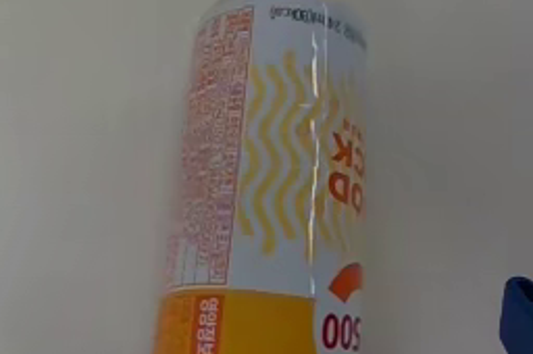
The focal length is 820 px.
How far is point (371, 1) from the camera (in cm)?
27.9
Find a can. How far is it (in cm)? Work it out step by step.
Pixel: (267, 250)
Endpoints: (166, 249), (360, 258)
Apparent size = sqrt((360 - 166)^2 + (258 - 249)^2) = 194 px
Actual size: about 4.9 cm
Distance = focal length * actual size / apparent size = 820 * 4.9 / 194 = 20.7 cm
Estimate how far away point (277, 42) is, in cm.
22.1
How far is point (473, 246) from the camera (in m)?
0.230
